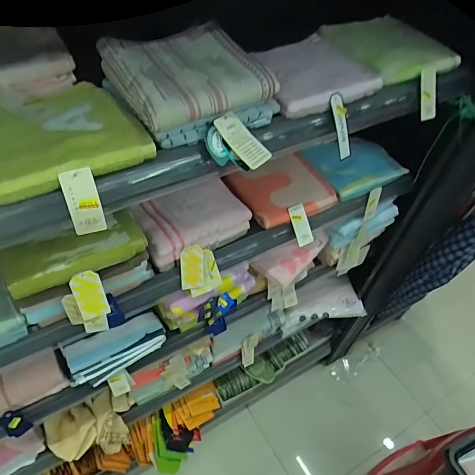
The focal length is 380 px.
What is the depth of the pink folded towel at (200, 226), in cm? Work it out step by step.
Opposite edges: (149, 255), (250, 210)
True size ~ 19.5 cm
Size in pixels = sqrt((250 - 149)**2 + (255 - 210)**2) = 111 px
Depth = focal length * true size / size in pixels = 380 * 19.5 / 111 = 66.8 cm
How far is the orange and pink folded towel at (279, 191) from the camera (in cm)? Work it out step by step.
Opposite edges: (222, 178), (337, 200)
True size ~ 24.0 cm
Size in pixels = sqrt((337 - 222)**2 + (200 - 178)**2) = 117 px
Depth = focal length * true size / size in pixels = 380 * 24.0 / 117 = 77.9 cm
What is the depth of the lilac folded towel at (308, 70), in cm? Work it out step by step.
Opposite edges: (280, 111), (381, 78)
True size ~ 16.4 cm
Size in pixels = sqrt((381 - 280)**2 + (111 - 78)**2) = 106 px
Depth = focal length * true size / size in pixels = 380 * 16.4 / 106 = 58.8 cm
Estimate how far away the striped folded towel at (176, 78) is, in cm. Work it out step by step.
Opposite edges: (97, 42), (279, 89)
True size ~ 25.1 cm
Size in pixels = sqrt((279 - 97)**2 + (89 - 42)**2) = 188 px
Depth = focal length * true size / size in pixels = 380 * 25.1 / 188 = 50.7 cm
